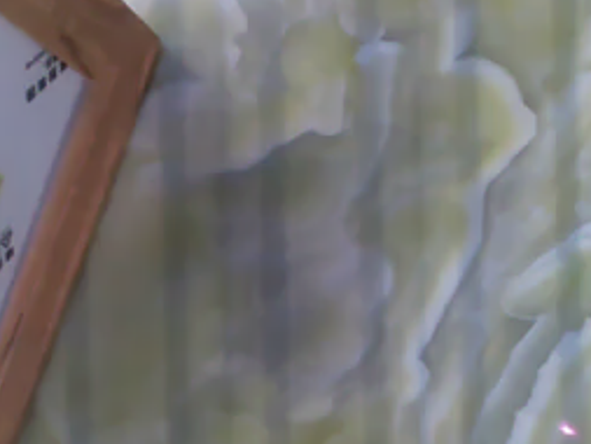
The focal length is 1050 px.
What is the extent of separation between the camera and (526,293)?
42.9cm

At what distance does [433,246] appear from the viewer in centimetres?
42.9

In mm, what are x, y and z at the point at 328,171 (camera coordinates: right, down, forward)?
(13, -20, 429)

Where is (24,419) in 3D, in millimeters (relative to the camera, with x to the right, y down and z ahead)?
(-108, 78, 414)

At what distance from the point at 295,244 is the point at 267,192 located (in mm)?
24

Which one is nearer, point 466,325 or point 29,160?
point 29,160

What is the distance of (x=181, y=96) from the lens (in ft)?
1.407

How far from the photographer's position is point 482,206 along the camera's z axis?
0.430 meters

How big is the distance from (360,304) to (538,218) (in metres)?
0.080

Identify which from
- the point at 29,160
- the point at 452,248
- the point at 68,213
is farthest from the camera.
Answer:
the point at 452,248

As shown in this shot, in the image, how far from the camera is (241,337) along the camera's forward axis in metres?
0.424

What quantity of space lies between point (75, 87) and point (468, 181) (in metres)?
0.160

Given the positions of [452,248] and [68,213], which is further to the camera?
[452,248]

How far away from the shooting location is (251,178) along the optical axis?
42.8 cm

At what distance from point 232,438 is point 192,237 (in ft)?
0.272

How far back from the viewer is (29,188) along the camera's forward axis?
0.381m

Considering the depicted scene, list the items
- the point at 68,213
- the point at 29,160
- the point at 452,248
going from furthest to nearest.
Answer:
the point at 452,248 → the point at 68,213 → the point at 29,160

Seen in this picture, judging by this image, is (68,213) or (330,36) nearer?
(68,213)

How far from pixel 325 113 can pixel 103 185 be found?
0.094m

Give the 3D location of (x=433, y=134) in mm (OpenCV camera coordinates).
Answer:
(56, -35, 432)

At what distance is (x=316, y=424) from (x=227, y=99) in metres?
0.136

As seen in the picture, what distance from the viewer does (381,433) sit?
1.389 feet

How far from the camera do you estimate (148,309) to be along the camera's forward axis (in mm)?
423
